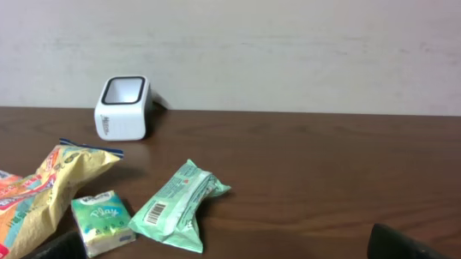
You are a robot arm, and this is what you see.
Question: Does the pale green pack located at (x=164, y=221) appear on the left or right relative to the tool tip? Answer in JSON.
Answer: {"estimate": "left"}

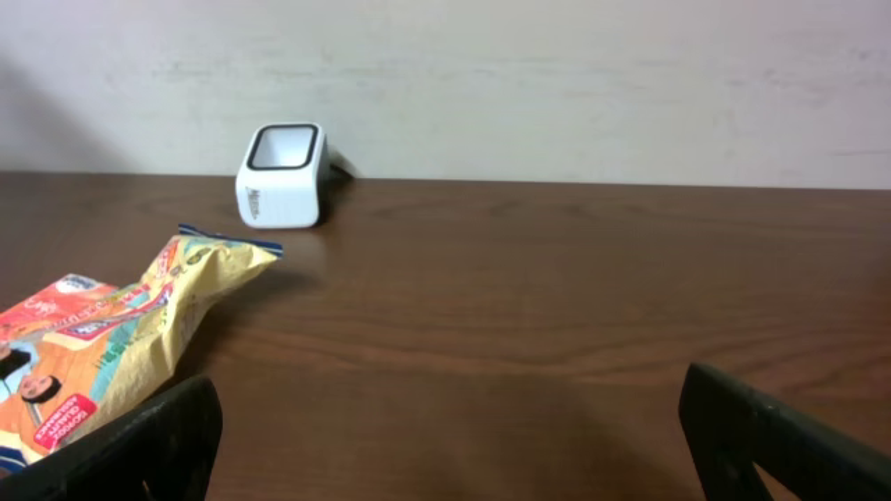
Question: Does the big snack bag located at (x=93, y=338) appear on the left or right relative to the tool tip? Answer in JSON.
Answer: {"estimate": "left"}

